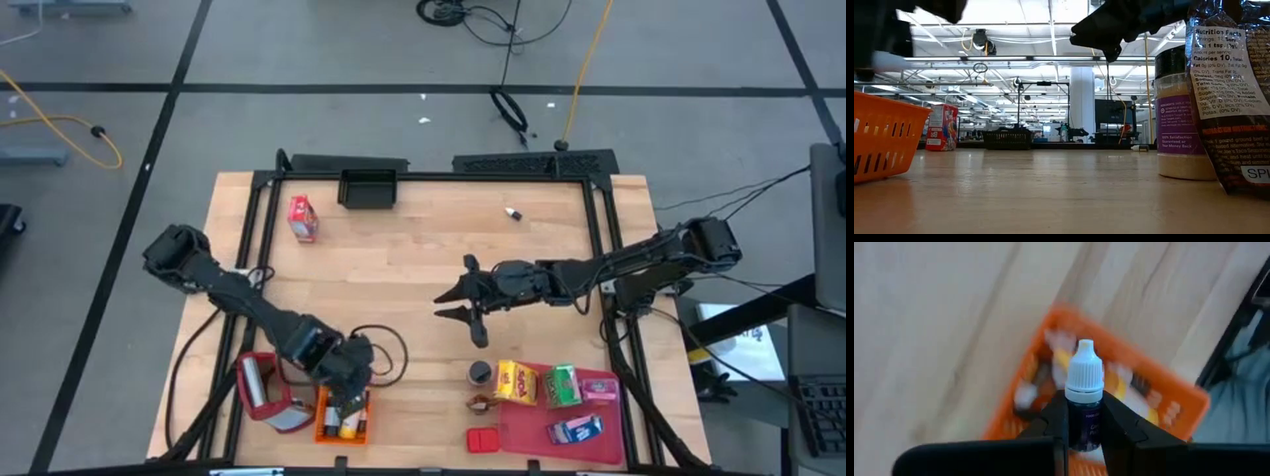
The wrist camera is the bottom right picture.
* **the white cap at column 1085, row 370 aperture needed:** 1.5cm
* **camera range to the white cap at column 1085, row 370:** 8.5cm
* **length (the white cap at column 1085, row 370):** 2.6cm
